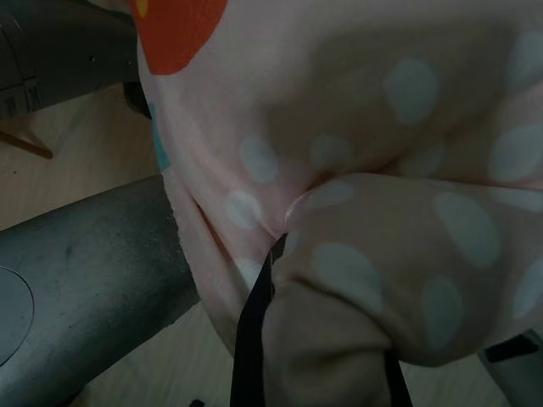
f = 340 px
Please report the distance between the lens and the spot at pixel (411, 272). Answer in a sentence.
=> From the viewpoint of this photo, the spot at pixel (411, 272) is 2.4 in away.
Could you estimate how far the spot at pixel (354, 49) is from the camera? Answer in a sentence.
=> The range from the camera to the spot at pixel (354, 49) is 2.8 in.
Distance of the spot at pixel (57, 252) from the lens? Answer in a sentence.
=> The range from the camera to the spot at pixel (57, 252) is 6.7 in.
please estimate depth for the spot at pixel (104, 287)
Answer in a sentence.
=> The distance between the lens and the spot at pixel (104, 287) is 6.7 in.
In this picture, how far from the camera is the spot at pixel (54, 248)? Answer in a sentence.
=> The z-distance from the camera to the spot at pixel (54, 248) is 6.7 in.
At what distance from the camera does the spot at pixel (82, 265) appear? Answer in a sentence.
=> The depth of the spot at pixel (82, 265) is 6.7 in.
